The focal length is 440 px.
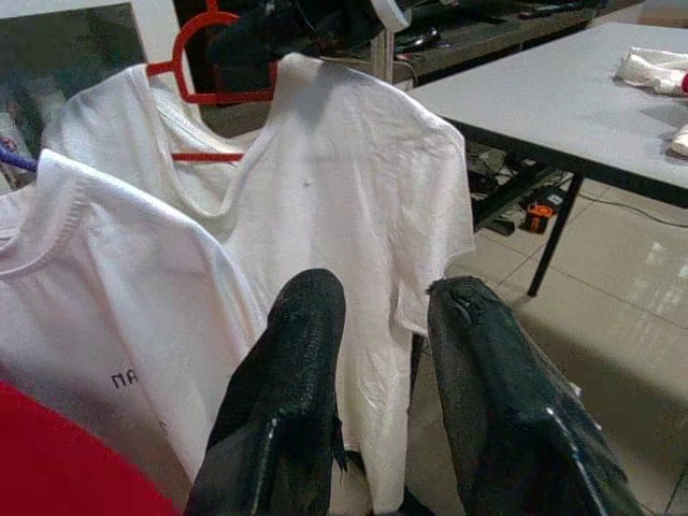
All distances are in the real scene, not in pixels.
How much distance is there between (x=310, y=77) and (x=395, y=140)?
0.261 feet

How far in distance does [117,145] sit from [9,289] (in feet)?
0.477

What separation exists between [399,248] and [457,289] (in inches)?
12.44

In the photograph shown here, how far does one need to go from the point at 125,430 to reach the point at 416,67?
3.361 feet

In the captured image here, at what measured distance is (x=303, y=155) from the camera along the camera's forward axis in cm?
36.0

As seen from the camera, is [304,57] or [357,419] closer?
[304,57]

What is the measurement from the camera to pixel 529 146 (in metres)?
0.464

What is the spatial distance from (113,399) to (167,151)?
0.195m

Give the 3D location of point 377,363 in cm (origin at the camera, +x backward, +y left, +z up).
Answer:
(-49.4, -3.3, -11.8)

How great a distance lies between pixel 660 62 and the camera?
64.9 centimetres

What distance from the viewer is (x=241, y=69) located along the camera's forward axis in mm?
293

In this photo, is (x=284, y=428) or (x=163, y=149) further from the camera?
(x=163, y=149)

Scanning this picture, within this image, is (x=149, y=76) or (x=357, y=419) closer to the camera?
(x=149, y=76)

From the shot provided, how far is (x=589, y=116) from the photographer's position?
52.3 centimetres

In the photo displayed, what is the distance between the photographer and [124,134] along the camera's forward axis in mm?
348

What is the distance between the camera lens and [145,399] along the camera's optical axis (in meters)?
0.310

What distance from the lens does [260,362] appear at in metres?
0.070

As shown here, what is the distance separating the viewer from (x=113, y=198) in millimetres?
226

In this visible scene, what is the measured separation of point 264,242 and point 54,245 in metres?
0.189

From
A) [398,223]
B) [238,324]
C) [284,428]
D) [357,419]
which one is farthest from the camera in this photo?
[357,419]

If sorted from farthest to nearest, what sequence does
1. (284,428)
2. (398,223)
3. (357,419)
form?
(357,419)
(398,223)
(284,428)

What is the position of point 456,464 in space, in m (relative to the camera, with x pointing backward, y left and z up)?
(-0.078, -0.019, -0.037)

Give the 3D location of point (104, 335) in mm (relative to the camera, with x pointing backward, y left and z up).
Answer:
(-283, 158, -50)
